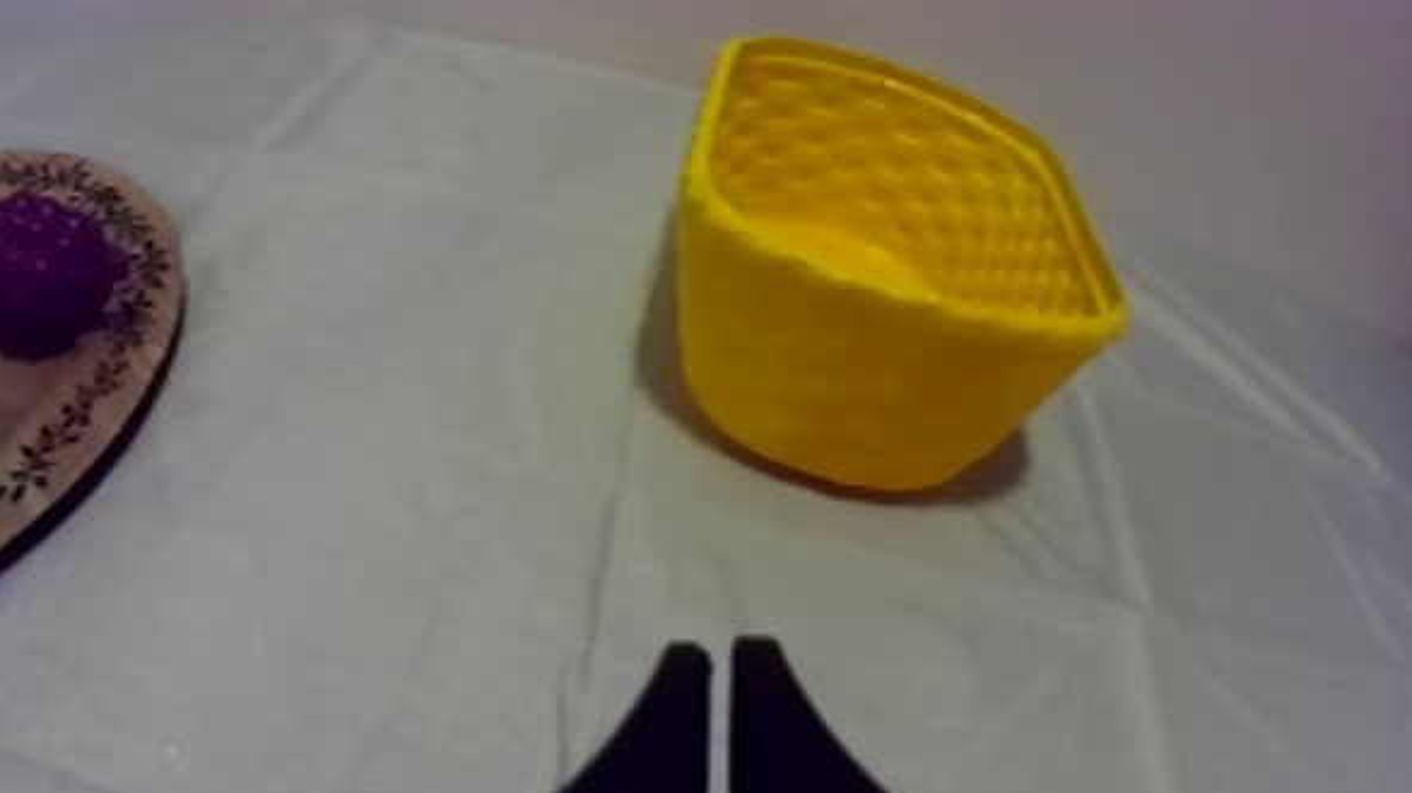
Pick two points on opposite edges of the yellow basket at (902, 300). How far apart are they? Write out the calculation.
True size ≈ 16.0 cm
Edges: (678, 220), (1104, 342)
Size in the image = √((1104 - 678)² + (342 - 220)²) = 443 px
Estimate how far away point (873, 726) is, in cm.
30.8
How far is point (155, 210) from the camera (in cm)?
36.3
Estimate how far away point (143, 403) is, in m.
0.304
